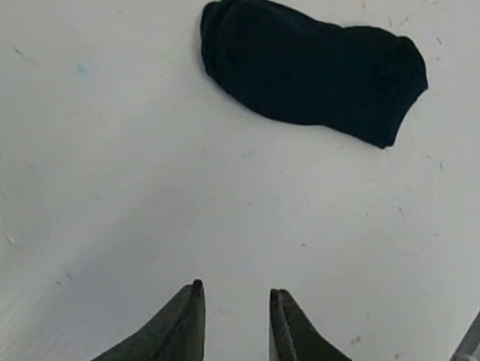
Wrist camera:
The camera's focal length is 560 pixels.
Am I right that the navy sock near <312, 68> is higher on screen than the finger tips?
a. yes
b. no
a. yes

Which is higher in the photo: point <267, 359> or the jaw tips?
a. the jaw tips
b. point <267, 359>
a. the jaw tips

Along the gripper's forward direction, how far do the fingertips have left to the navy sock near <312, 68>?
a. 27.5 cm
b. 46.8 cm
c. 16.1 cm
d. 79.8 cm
a. 27.5 cm

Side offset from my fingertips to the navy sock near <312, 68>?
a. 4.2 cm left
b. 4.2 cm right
b. 4.2 cm right

